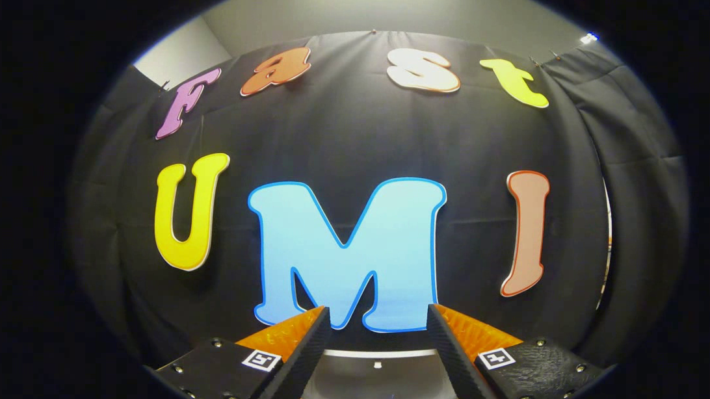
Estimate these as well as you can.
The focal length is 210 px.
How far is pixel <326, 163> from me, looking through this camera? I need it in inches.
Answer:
Roughly 14.0 inches from the viewpoint.
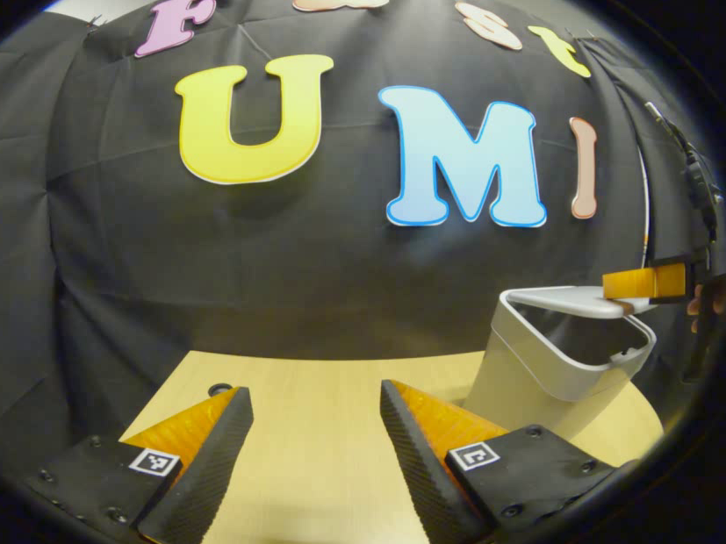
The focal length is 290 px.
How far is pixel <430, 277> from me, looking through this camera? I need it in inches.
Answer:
Roughly 23.6 inches from the viewpoint.
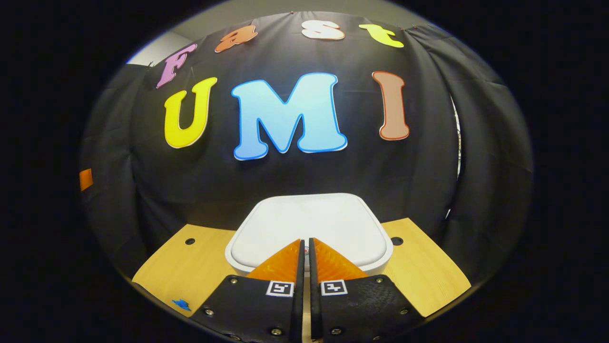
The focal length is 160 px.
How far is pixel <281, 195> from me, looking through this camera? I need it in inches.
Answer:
Roughly 19.5 inches from the viewpoint.
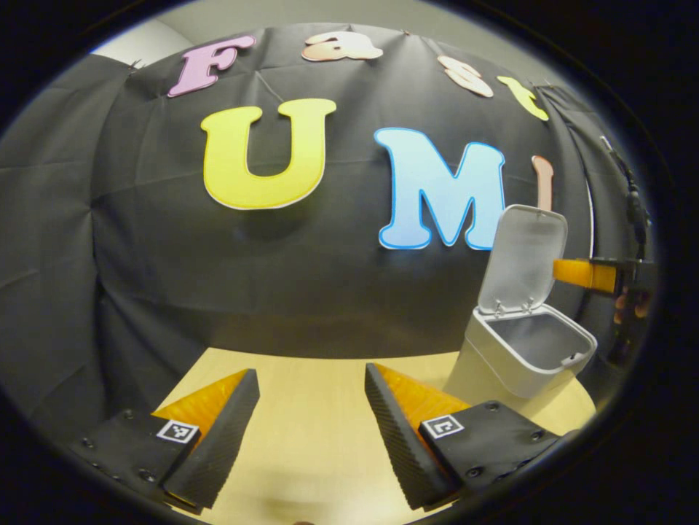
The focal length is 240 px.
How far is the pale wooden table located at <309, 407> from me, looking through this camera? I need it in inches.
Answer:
Roughly 18.7 inches from the viewpoint.
